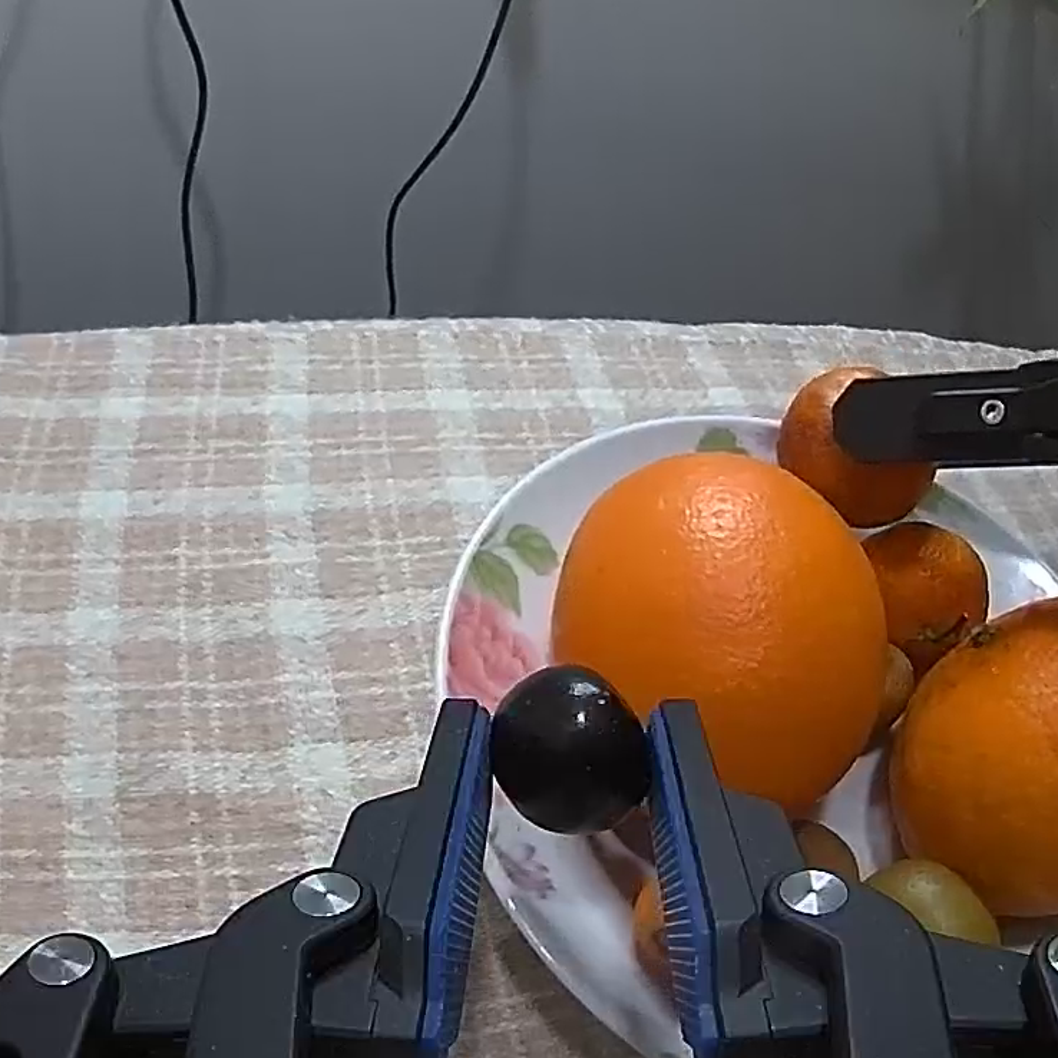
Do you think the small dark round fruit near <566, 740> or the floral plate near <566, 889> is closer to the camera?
small dark round fruit
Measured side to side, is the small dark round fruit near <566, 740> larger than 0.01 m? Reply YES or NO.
YES.
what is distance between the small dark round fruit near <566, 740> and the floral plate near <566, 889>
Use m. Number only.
0.042
